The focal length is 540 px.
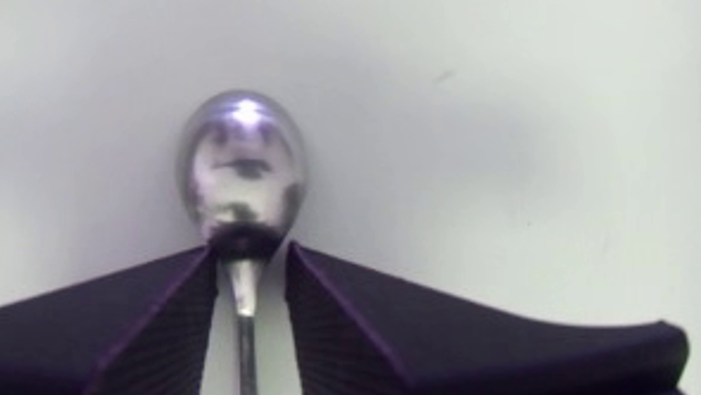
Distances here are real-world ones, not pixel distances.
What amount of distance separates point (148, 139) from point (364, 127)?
51 mm

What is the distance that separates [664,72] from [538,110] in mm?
54

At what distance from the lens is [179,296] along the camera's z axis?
0.236ft

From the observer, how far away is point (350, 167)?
4.92 inches

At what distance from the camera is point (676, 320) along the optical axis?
0.445 feet

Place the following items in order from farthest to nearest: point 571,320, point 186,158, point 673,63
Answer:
point 673,63
point 571,320
point 186,158

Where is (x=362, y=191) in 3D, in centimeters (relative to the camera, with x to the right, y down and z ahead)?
(0.3, -0.1, 12.5)

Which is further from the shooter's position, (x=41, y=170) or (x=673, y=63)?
(x=673, y=63)

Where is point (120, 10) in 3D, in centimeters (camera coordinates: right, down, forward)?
(-5.7, -4.6, 12.1)

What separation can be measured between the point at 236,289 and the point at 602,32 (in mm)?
126

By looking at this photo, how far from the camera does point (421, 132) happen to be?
0.425ft

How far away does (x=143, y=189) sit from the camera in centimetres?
11.6

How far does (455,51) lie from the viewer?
0.443 feet

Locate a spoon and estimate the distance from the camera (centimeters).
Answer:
(241, 167), 10.5 centimeters

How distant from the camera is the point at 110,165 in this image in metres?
0.12

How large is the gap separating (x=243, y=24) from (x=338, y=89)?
2.8cm

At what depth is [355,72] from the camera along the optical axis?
12.9 cm

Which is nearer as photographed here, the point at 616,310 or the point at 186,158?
the point at 186,158
